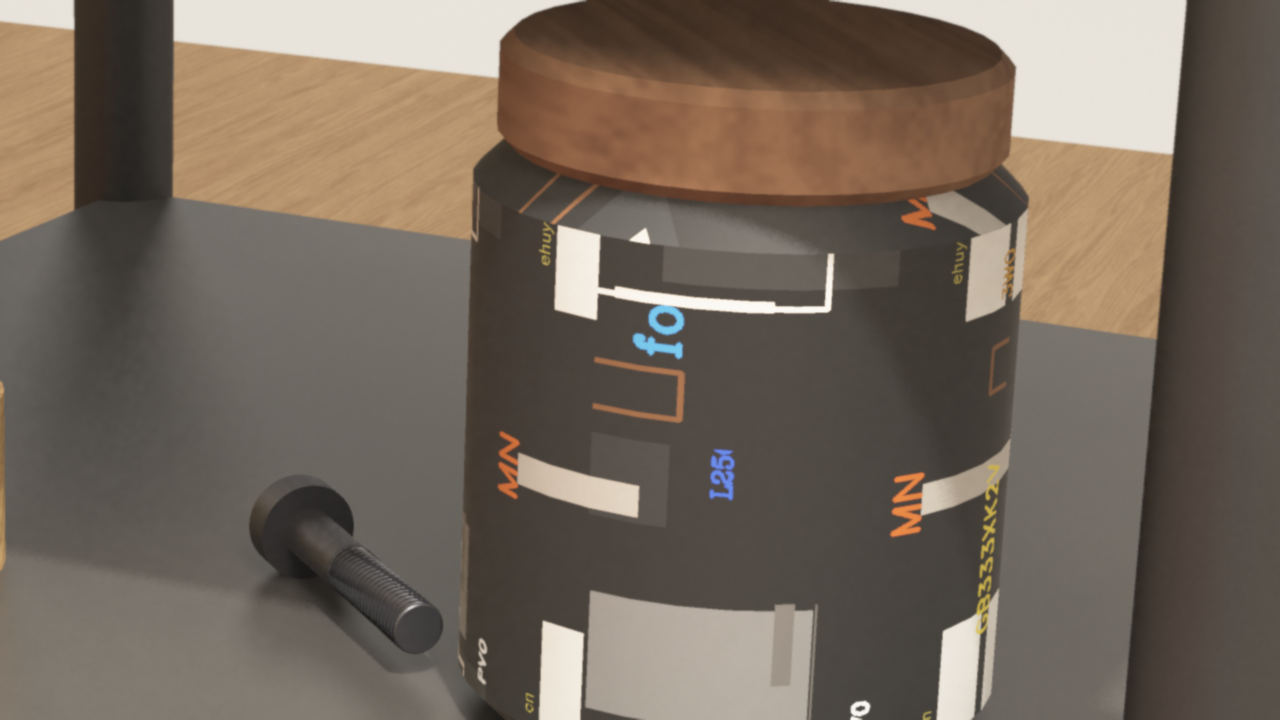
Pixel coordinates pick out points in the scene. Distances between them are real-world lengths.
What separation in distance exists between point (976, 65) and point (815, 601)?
7.4 cm

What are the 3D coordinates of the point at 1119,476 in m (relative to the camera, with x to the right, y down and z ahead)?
(0.083, 0.020, 0.616)

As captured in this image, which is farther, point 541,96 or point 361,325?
point 361,325

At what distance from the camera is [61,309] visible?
0.69m

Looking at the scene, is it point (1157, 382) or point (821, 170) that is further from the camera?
point (821, 170)

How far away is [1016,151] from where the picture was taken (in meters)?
5.20

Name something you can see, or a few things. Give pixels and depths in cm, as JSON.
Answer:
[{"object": "bolt", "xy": [326, 549], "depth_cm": 53.3}]

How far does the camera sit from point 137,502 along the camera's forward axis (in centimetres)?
58.1

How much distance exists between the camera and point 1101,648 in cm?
53.6

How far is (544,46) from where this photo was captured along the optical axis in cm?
47.0

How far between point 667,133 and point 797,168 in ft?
0.06

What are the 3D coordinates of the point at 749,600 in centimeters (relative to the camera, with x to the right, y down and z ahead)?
(1.4, 3.1, 46.4)

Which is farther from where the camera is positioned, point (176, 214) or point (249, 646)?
point (176, 214)

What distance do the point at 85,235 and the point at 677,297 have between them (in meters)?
0.31

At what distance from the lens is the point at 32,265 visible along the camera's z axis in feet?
2.36

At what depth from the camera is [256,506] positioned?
548mm

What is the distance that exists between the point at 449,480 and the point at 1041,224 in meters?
4.23

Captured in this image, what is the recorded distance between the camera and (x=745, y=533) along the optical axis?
0.46m
